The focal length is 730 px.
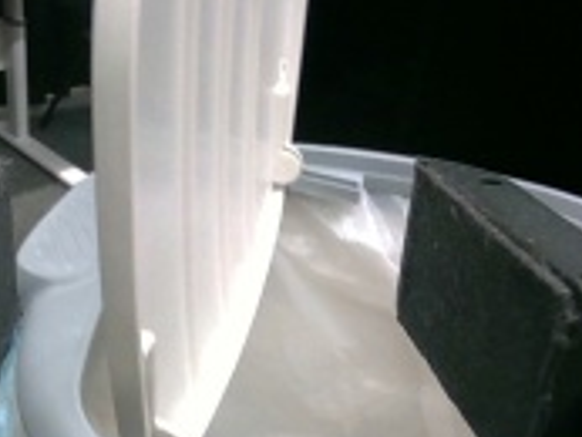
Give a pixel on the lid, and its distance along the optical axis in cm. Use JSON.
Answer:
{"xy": [200, 112], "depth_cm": 15.7}

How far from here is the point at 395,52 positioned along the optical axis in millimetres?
1601

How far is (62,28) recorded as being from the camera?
7.705 feet

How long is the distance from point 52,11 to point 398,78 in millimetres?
1265

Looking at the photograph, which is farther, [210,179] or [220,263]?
[220,263]

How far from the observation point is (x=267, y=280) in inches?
11.13

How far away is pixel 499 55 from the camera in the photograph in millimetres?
1434

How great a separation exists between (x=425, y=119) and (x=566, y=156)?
11.92 inches

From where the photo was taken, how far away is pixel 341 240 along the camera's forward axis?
0.909 ft

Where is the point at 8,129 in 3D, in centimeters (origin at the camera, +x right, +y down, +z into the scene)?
(-90.6, -28.8, 223.7)

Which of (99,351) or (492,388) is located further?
(99,351)

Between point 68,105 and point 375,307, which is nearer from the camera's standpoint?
point 375,307

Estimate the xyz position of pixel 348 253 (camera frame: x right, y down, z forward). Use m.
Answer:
(0.020, 0.013, 0.279)

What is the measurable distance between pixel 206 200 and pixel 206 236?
10 mm

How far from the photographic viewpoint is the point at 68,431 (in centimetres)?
13.8

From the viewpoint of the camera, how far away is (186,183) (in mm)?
153

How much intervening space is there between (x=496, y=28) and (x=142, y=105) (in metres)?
1.401

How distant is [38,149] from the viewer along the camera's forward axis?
216.7cm
